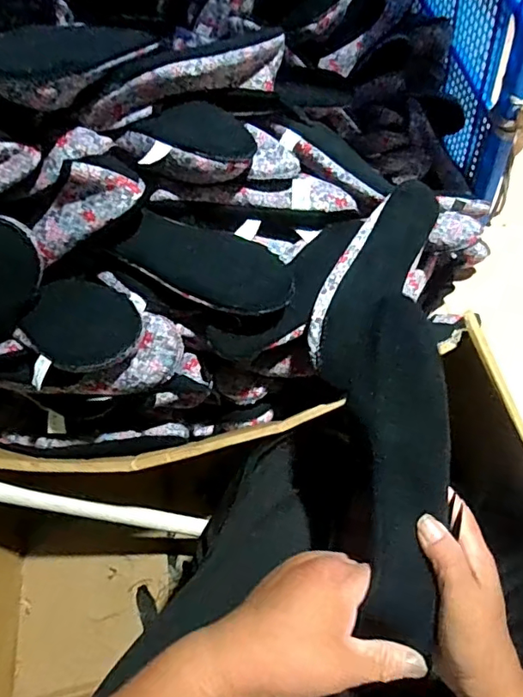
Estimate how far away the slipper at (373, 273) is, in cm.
61.6
